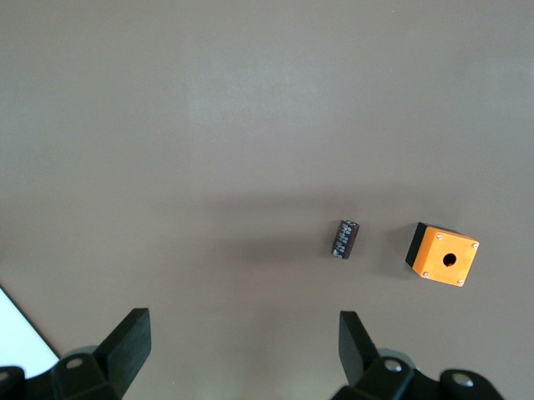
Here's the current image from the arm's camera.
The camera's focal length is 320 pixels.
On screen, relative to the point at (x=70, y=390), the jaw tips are higher.
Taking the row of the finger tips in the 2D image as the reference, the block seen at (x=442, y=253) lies above it.
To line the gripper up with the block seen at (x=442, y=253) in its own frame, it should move 287 mm right and 62 mm down.
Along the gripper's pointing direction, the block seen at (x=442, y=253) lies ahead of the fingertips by 333 mm.
